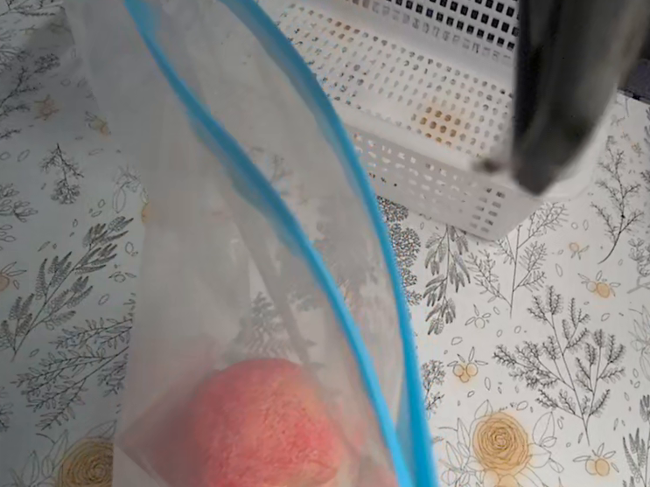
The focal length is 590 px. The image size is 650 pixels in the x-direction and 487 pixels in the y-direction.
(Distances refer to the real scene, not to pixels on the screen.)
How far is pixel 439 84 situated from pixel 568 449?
33.7 centimetres

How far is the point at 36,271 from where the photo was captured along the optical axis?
431 mm

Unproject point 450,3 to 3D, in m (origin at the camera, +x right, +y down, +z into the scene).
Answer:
(0.124, -0.213, 0.556)

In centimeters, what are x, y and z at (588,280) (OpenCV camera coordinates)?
(21.4, 2.7, 44.1)

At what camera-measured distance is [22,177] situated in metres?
0.47

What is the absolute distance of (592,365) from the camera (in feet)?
1.31

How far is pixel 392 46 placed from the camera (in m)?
0.58

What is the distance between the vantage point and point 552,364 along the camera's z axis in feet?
1.31

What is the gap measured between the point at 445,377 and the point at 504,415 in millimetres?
46

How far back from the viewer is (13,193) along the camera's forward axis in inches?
18.32

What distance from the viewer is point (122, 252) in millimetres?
441

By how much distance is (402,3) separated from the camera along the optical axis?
57.5 cm

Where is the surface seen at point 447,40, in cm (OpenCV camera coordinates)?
(12.5, -18.6, 57.4)

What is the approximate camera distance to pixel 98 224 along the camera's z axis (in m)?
0.45

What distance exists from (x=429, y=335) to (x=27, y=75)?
1.214 feet
